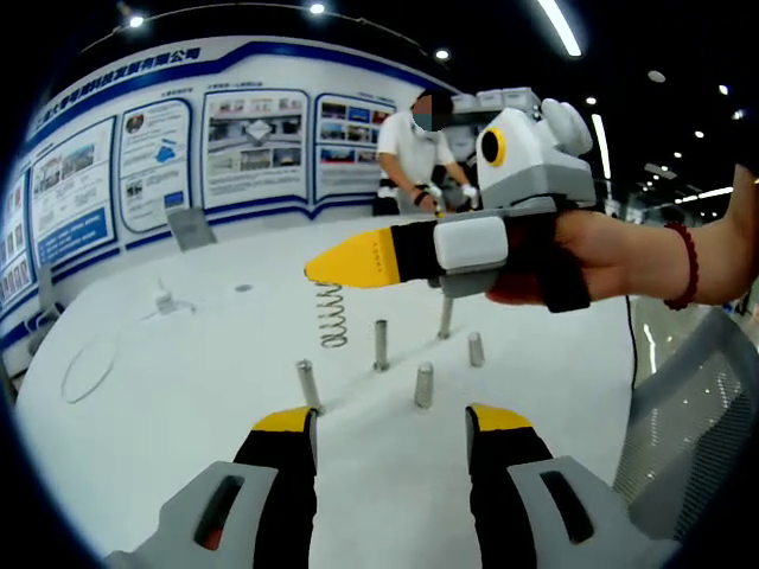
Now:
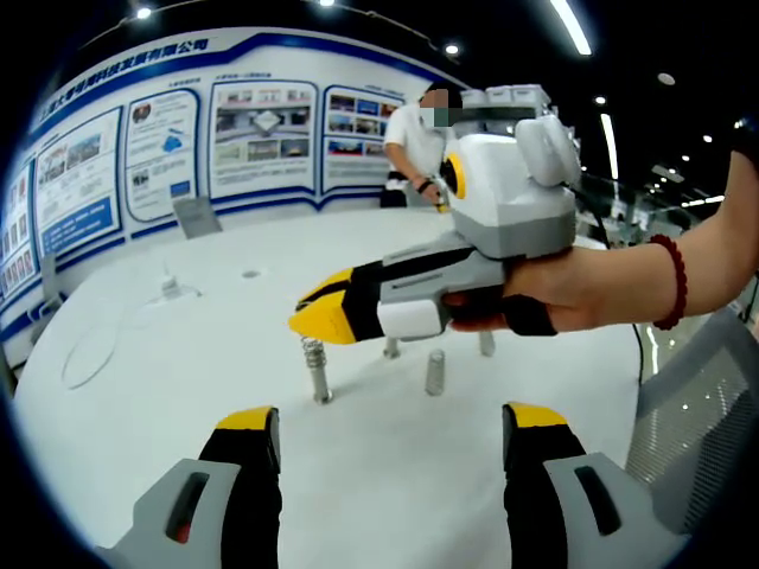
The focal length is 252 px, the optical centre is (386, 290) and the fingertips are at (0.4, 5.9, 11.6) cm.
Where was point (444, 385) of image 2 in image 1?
[433, 396]
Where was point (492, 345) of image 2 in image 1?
[482, 357]
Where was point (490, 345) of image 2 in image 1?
[480, 357]
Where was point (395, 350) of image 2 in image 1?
[385, 362]
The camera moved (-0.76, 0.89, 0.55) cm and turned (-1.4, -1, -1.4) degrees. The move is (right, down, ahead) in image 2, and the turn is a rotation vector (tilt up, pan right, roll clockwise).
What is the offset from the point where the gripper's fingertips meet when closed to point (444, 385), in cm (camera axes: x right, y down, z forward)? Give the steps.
Match in image 1: (433, 396)
Lens distortion: small
With the camera's turn undone = (433, 396) rotated by (1.4, 1, 1.4) degrees = (435, 390)
Shift in x = 435 - 444 = -9 px, too small to triangulate
Depth by eye ≈ 21.8 cm
Right of the camera ≈ 5.3 cm
Down from the camera ≈ 8.8 cm
From the fingertips = (right, down, depth) - fingertips = (5.3, 8.8, 21.8) - (0.4, 5.9, 11.6) = (4.9, 2.9, 10.2) cm
Is that point where the fingertips would close? no
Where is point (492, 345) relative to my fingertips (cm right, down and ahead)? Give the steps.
Match in image 1: (482, 357)
Lens distortion: small
With the camera's turn undone = (482, 357) rotated by (1.4, 1, 1.4) degrees = (485, 353)
Shift in y = 353 - 345 = 8 px, too small to triangulate
Depth by eye ≈ 26.2 cm
Right of the camera ≈ 12.0 cm
Down from the camera ≈ 6.2 cm
From the fingertips = (right, down, depth) - fingertips = (12.0, 6.2, 26.2) - (0.4, 5.9, 11.6) = (11.6, 0.3, 14.6) cm
Is that point where the fingertips would close? no
